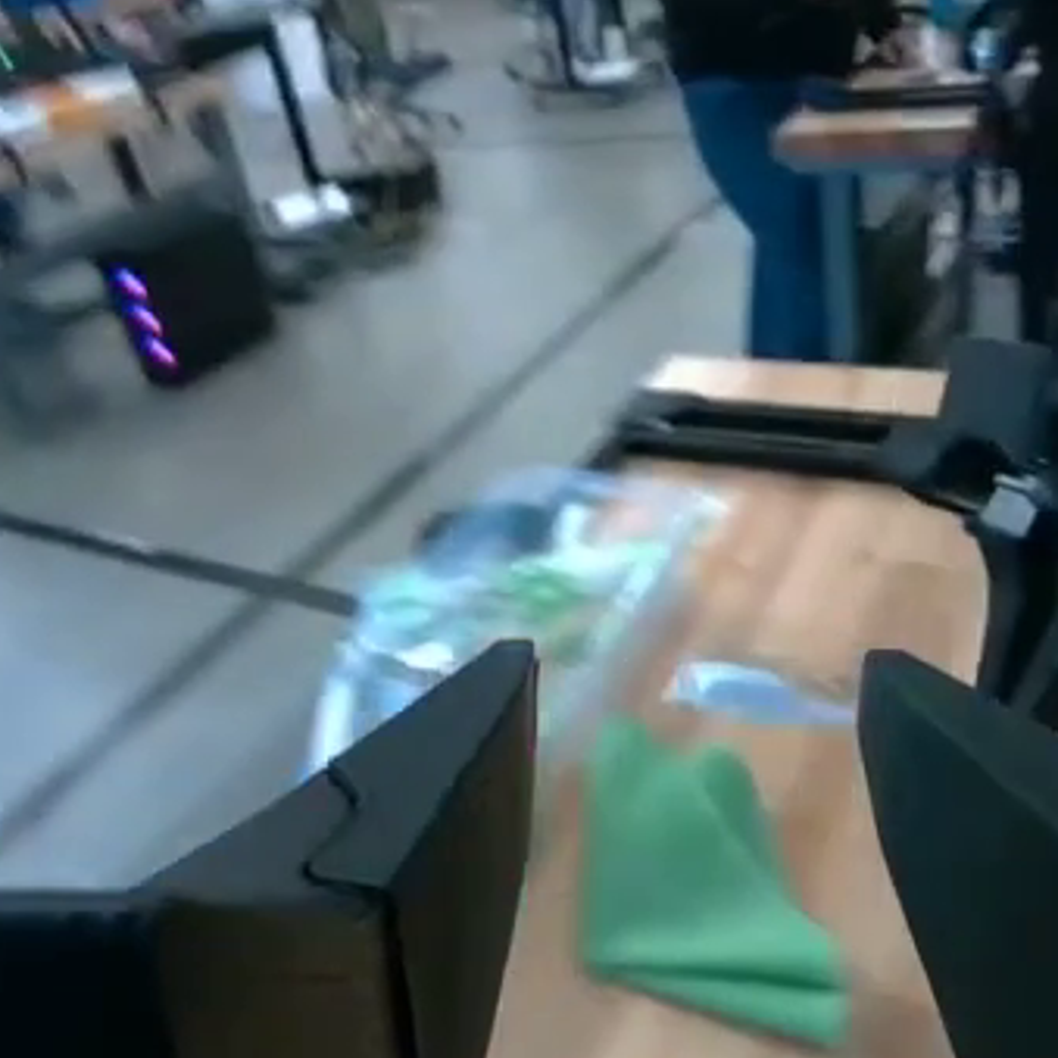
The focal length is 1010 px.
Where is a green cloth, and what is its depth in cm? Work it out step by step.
Location: (703, 934)
Endpoints: (682, 1002), (754, 786)
Apparent span = √((754 - 682)² + (1002 - 786)²) = 228 px
Real span ≈ 11.5 cm
Depth = focal length · real span / apparent span = 1010 · 11.5 / 228 = 50.9 cm
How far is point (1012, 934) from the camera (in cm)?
7.4
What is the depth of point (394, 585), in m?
0.601
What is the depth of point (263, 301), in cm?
377.8
